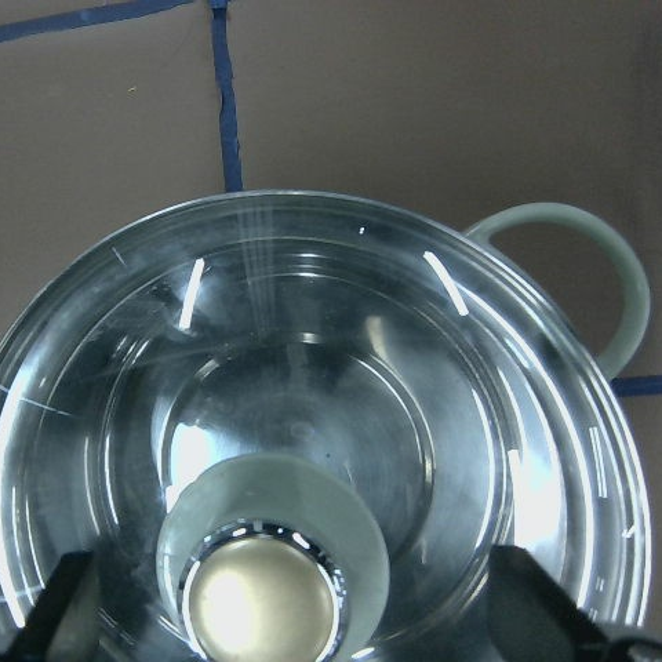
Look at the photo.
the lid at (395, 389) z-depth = 0.306 m
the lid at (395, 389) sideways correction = 0.062 m right
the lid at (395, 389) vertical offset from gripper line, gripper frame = 0.017 m up
